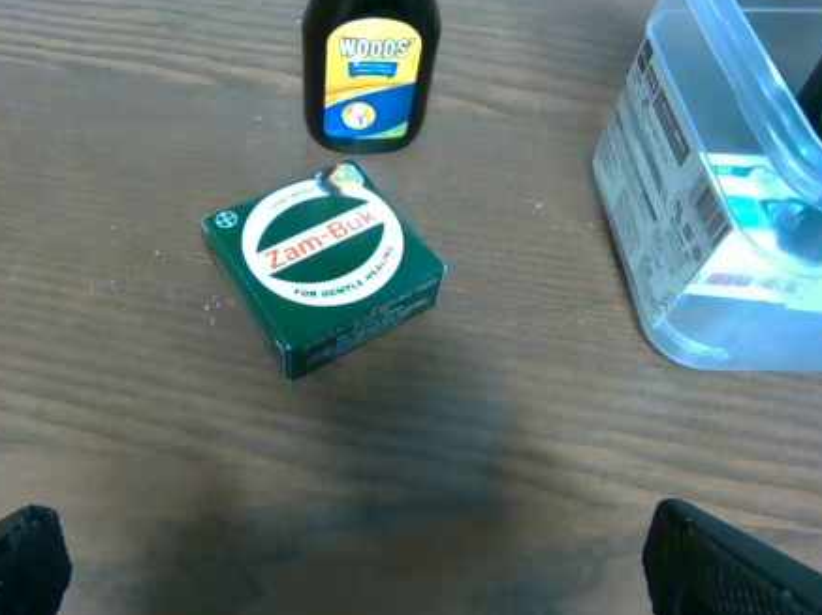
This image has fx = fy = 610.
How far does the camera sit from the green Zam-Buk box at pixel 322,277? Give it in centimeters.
Approx. 20.7 cm
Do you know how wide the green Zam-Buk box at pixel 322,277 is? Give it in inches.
Approx. 2.5 in
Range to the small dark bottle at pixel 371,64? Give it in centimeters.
Approx. 23.4 cm
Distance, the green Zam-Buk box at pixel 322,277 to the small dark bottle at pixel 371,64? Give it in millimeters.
Approx. 89 mm
